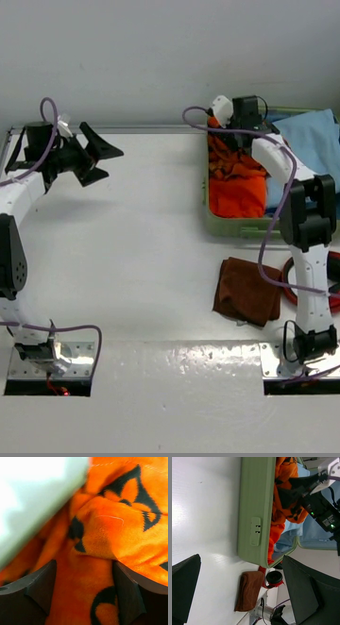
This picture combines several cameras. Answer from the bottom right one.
Input: From the tips of the fingers, how far forward along the approach axis is the cloth at (248, 590)?
Output: about 0.117 m
Input: Left/right offset of the cloth at (248, 590) with respect to the end effector?
Output: right: 0.010 m
